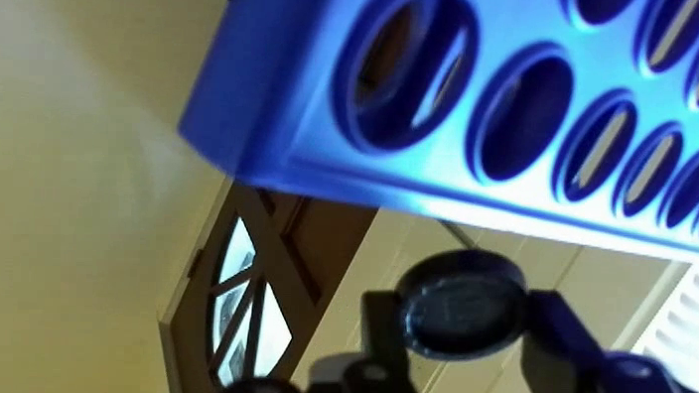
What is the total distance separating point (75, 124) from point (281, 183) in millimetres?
1863

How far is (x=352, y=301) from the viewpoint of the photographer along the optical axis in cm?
117.9

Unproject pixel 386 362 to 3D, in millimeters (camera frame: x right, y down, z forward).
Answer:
(7, 30, 128)

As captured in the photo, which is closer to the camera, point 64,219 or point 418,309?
point 418,309

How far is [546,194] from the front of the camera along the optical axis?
15.8cm

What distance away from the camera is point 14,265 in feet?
6.28

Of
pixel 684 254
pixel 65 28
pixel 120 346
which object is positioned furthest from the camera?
pixel 120 346

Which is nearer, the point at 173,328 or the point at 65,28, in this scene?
the point at 65,28

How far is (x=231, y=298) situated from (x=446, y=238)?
2.888 feet

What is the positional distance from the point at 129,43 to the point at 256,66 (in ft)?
5.95

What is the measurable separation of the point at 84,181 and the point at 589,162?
187.6cm

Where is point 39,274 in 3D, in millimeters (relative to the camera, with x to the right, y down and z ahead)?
(-840, 212, 1945)

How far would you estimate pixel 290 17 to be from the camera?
93 mm

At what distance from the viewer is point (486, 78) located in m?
0.12

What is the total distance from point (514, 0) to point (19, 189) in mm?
1932

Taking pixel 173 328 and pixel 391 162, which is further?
pixel 173 328

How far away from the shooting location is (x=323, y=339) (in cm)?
122.3

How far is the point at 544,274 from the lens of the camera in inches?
33.69

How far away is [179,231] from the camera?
2.04 m

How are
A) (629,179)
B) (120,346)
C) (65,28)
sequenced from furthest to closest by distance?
(120,346)
(65,28)
(629,179)

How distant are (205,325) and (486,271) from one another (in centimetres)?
177.1

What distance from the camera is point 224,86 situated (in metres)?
0.10

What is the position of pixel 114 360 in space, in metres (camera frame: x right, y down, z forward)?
(-0.698, 0.489, 2.122)
